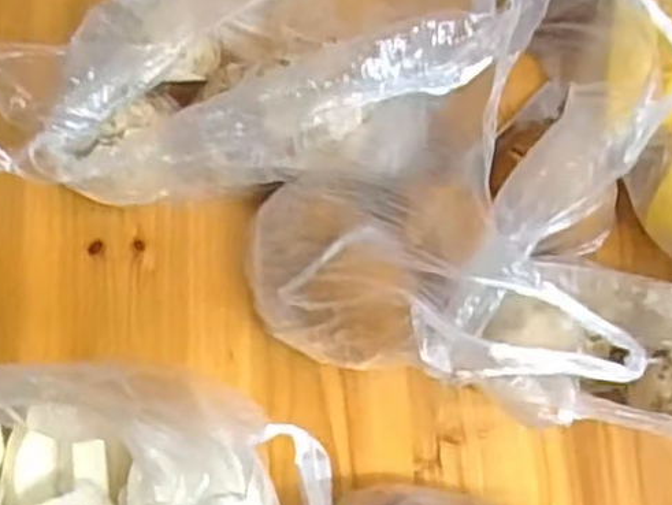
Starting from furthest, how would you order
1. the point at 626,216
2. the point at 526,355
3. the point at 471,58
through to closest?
the point at 626,216, the point at 471,58, the point at 526,355

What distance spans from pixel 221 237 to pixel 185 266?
0.102 ft

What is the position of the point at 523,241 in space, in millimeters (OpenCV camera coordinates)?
(98, -6, 474)

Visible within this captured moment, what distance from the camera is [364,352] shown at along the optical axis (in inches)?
20.34

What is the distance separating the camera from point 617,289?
0.538 meters

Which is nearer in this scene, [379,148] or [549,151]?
[549,151]

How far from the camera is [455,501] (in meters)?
0.553

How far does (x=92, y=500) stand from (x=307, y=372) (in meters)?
0.163

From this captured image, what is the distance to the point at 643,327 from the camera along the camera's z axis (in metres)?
0.521

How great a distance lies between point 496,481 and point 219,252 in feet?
0.774

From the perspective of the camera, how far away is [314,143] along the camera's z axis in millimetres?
529

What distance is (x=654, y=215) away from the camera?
591mm

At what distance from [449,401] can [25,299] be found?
291mm

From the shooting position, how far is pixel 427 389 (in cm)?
59.0

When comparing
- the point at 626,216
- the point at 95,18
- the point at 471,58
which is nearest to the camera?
the point at 471,58

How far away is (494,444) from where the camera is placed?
589 millimetres

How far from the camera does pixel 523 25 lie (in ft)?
1.682

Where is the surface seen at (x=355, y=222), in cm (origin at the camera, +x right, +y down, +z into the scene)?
(1.1, -1.7, 52.2)

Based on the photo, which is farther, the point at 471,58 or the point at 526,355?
the point at 471,58

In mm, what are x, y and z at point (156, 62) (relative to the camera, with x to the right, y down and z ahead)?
(-96, -102, 477)

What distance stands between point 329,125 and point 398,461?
22.1cm

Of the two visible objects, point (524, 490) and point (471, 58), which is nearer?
point (471, 58)

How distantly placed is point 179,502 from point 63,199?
320 millimetres
